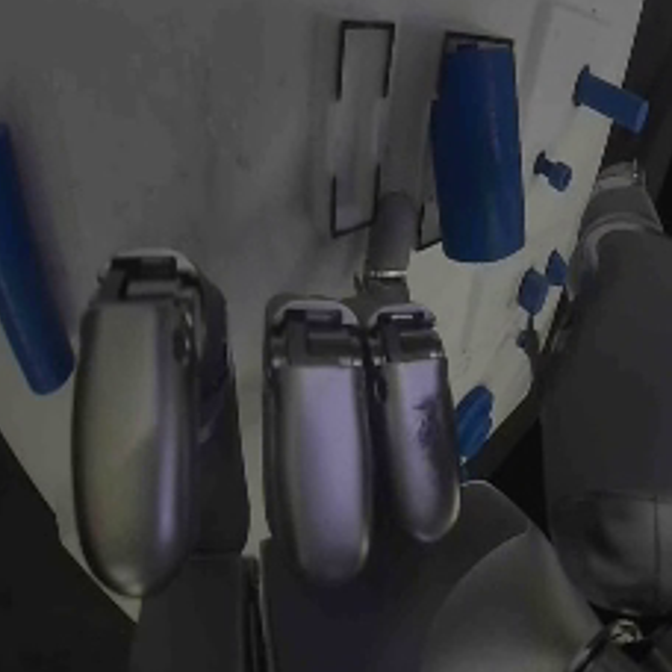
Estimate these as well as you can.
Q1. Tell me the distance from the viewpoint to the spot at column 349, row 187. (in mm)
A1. around 123 mm

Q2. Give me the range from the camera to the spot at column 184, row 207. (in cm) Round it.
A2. around 11 cm

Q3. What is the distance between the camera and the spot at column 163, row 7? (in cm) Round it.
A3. around 8 cm

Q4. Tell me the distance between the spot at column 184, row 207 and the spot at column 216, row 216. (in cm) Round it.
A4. around 1 cm

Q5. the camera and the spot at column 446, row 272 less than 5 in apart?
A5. nope

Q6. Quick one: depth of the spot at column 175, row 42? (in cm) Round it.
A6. around 9 cm

